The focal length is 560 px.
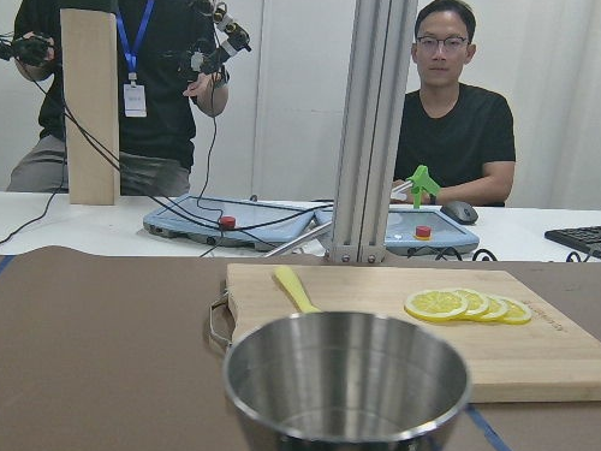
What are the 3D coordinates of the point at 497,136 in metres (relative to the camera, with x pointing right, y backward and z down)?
(0.609, -1.755, -0.276)

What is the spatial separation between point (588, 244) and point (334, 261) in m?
0.75

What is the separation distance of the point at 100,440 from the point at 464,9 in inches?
66.51

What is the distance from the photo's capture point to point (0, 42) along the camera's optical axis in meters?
1.26

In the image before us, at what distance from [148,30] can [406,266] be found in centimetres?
113.6

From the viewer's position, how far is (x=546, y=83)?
2.53 m

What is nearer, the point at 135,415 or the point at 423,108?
the point at 135,415

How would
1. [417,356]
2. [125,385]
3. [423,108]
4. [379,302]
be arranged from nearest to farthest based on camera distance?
[417,356]
[125,385]
[379,302]
[423,108]

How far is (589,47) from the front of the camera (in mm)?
2340

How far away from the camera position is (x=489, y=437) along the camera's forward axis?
38.1cm

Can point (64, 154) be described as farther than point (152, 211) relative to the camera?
Yes

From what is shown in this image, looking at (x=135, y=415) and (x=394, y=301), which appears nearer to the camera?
(x=135, y=415)

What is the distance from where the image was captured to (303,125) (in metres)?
2.56

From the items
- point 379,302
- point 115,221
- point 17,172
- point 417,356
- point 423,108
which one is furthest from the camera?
point 423,108

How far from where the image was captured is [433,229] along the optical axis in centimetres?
113.5

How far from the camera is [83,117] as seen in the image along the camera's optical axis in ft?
3.79

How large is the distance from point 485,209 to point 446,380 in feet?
4.57

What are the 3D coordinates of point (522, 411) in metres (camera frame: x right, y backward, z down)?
(0.165, -0.413, 0.139)

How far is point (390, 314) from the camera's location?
0.52 meters

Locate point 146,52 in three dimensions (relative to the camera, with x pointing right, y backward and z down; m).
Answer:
(-0.414, -1.512, -0.464)

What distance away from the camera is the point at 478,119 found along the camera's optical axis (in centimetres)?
176.6

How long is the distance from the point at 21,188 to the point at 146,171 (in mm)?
311

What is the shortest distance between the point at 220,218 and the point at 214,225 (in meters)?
0.02
